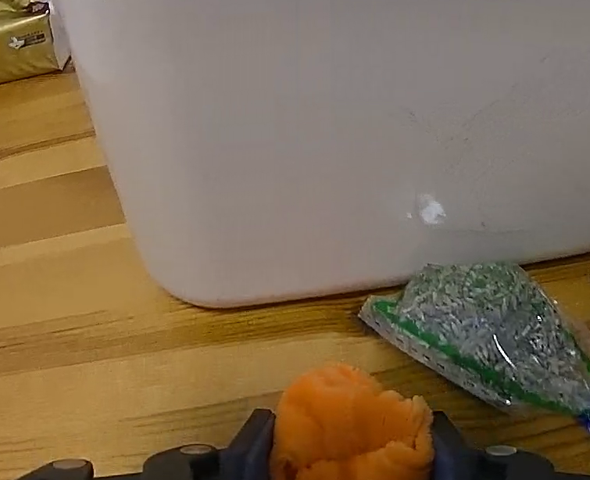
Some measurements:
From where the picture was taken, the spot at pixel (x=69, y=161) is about 11.2 in away.
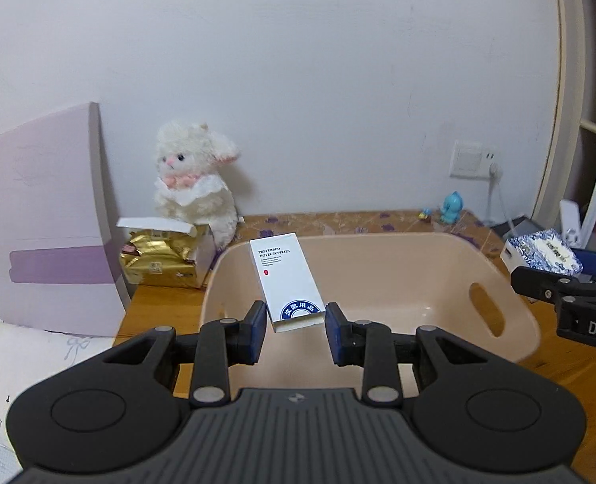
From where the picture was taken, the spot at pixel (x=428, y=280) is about 14.5 in away.
